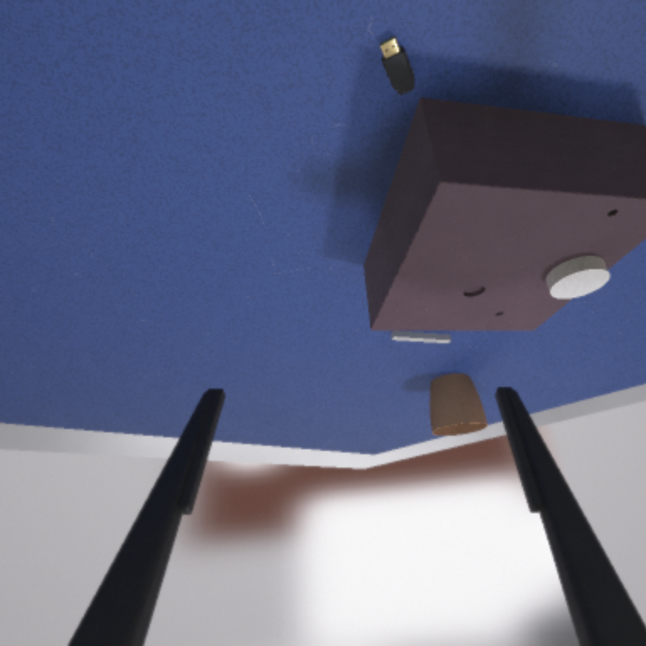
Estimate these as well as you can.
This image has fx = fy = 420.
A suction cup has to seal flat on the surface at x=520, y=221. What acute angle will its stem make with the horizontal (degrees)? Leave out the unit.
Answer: 90
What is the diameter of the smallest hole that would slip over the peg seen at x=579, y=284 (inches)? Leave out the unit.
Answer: 1.5
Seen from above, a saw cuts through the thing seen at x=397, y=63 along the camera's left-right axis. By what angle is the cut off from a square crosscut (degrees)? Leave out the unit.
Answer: 28
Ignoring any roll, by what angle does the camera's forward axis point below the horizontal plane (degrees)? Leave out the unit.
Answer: 27
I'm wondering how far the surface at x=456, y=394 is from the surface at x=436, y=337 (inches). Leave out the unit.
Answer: 6.1
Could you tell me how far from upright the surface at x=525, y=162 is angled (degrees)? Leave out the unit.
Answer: 0
